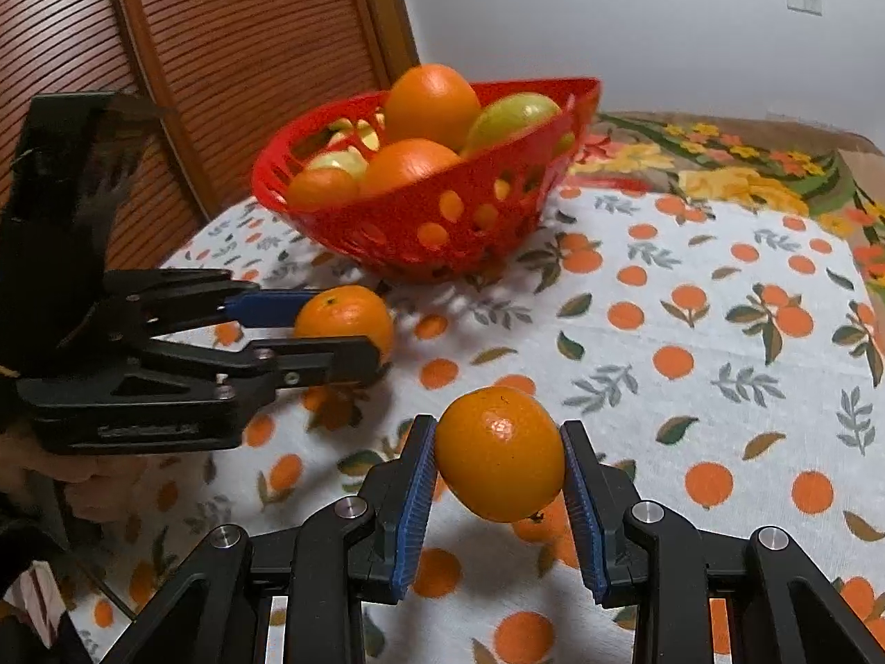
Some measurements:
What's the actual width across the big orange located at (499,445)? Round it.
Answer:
~3 centimetres
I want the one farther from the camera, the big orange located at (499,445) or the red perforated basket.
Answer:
the red perforated basket
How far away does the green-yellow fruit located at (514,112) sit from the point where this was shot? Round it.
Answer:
~22 centimetres
